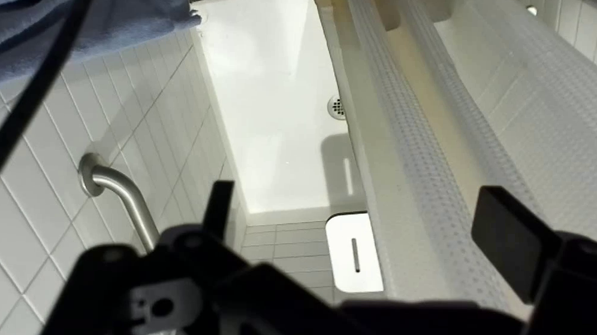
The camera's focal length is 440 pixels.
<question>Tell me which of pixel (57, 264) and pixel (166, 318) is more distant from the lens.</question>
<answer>pixel (57, 264)</answer>
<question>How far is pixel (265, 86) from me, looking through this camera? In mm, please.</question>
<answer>1643</answer>
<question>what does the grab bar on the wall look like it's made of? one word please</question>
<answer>metal</answer>
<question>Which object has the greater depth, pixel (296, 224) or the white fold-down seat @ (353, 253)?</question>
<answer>pixel (296, 224)</answer>
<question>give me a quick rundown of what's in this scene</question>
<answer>it's a shower area seen from above, with a white floor, a round drain and tiled walls. a grab bar is fixed to the wall on the left, some towel-like fabric is at the top left, and a pale textured curtain hangs on the right. there's also a white rounded panel with a slot in it near the tiled wall, and dark gripper parts along the bottom.</answer>
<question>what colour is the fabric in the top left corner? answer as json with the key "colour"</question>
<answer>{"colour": "blue"}</answer>
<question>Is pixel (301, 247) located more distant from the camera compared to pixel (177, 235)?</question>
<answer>Yes</answer>
